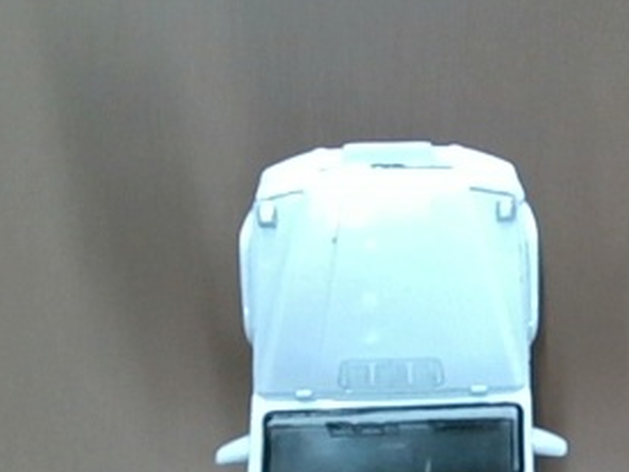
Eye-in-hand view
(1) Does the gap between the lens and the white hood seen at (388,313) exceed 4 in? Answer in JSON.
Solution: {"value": true}
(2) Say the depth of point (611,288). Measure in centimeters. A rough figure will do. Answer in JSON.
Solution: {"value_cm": 17}
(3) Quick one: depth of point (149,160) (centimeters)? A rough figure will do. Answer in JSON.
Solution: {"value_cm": 18}
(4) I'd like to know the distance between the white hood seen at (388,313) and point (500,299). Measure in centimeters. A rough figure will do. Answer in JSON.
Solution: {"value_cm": 2}
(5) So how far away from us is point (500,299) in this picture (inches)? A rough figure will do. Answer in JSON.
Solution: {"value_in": 6}
